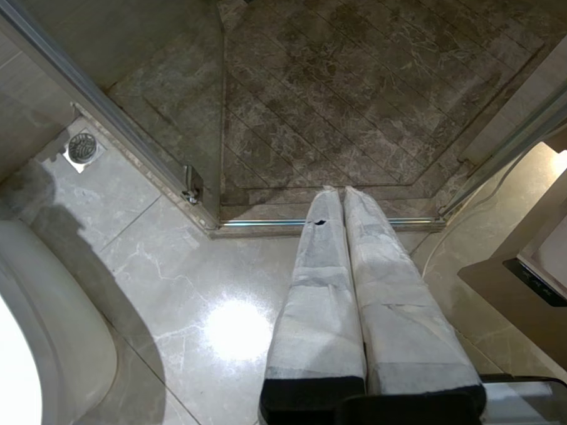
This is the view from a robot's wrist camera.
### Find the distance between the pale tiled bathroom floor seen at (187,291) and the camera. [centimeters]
Roughly 102.8 cm.

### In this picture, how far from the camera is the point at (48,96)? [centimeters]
It's roughly 106.9 cm from the lens.

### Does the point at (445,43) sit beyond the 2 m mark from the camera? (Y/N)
N

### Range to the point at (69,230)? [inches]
Looks like 42.9 in.

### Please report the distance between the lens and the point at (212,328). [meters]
About 1.000 m from the camera.

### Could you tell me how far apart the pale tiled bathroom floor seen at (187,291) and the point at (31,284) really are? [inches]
~13.0 in

